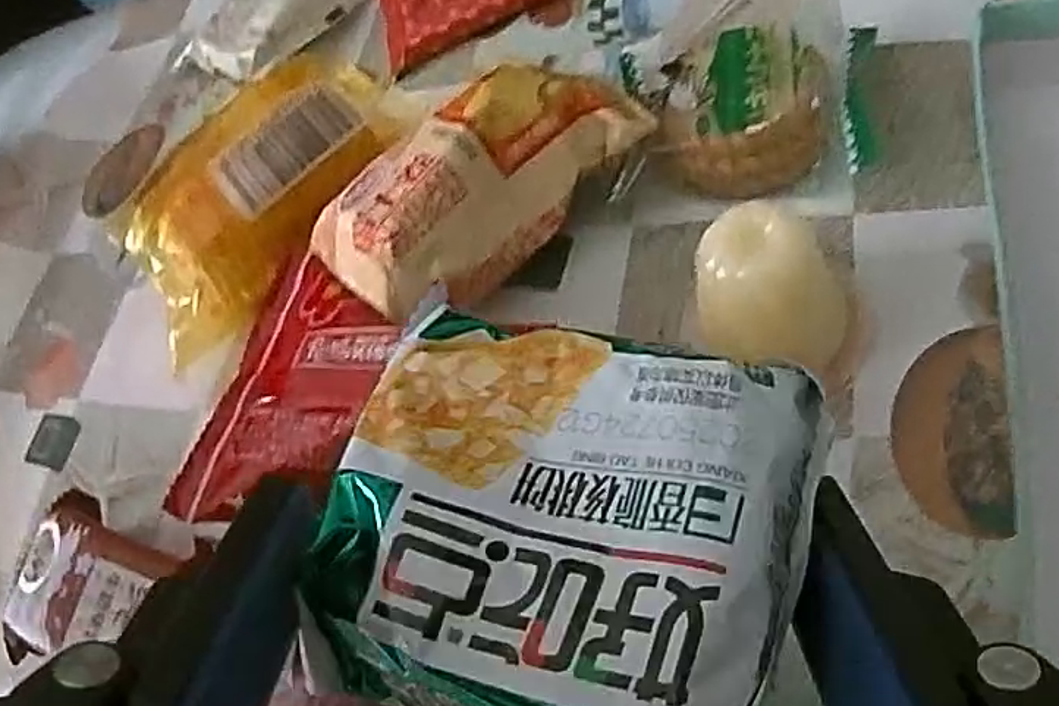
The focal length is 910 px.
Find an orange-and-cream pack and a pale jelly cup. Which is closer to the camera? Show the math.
Orange-and-cream pack: at (477, 184), depth ≈ 23.0 cm
Pale jelly cup: at (770, 279), depth ≈ 18.4 cm
Depths: 18.4 < 23.0
Closer to the camera: pale jelly cup
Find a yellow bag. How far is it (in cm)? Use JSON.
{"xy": [250, 198], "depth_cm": 25.2}
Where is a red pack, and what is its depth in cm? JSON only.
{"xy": [286, 404], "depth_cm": 18.2}
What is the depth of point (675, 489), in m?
0.10
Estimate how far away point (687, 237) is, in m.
0.24
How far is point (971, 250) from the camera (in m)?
0.21
